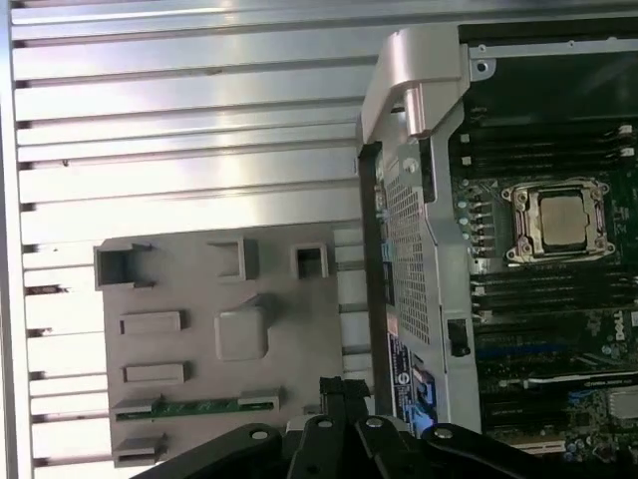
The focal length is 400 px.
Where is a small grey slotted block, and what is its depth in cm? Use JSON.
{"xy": [240, 251], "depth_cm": 33.0}
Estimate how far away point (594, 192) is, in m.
0.36
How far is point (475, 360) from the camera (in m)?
0.21
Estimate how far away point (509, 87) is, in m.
0.27
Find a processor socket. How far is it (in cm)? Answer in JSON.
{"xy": [559, 215], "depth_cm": 35.5}
